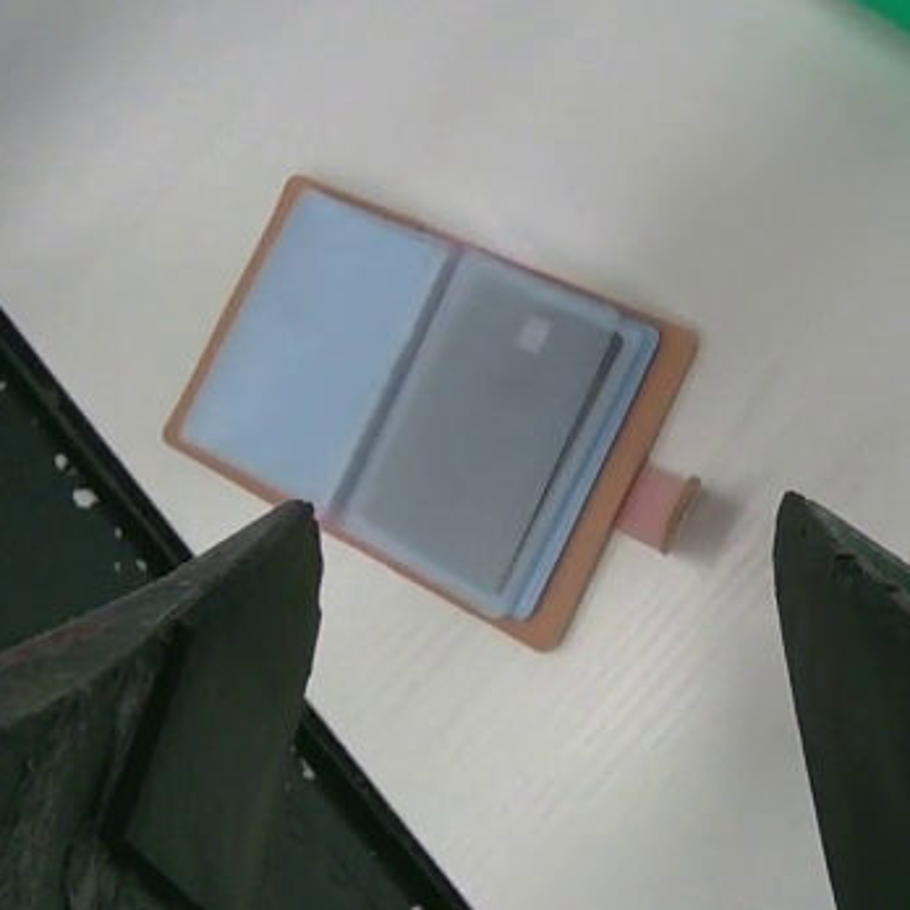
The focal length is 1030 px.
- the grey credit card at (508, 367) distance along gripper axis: 0.124 m
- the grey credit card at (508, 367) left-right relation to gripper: left
